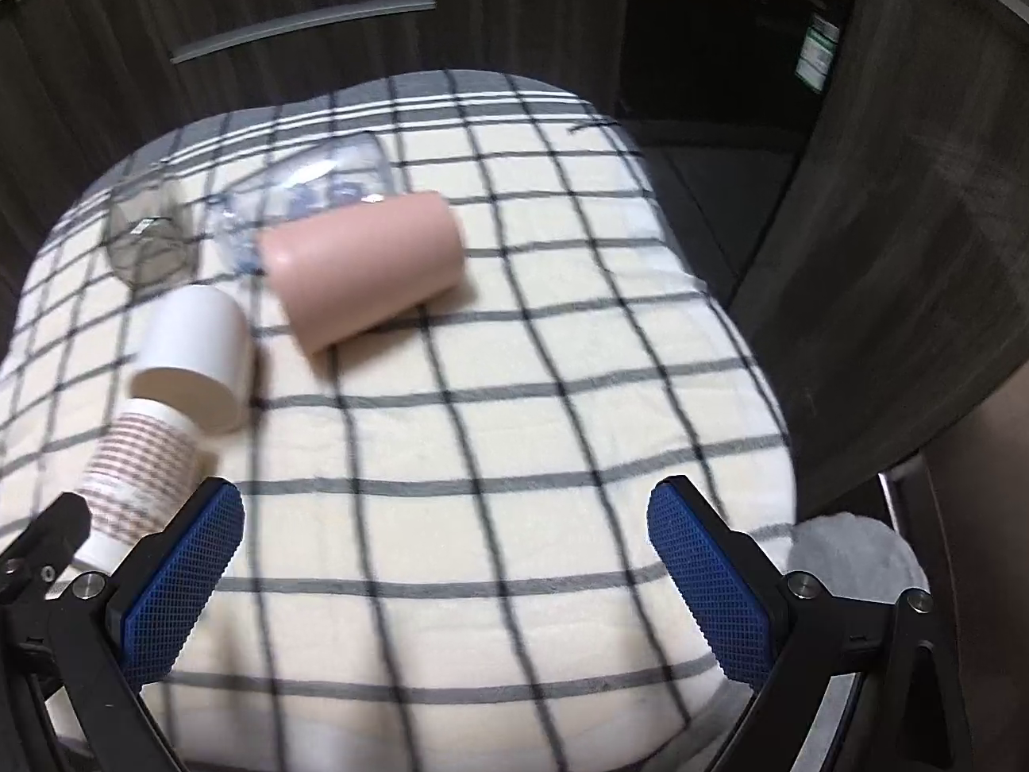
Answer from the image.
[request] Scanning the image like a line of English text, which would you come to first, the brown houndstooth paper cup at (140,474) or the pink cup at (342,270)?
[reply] the brown houndstooth paper cup
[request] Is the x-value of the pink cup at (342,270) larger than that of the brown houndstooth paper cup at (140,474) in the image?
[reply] yes
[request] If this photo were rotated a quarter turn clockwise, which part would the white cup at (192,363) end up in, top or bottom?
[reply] top
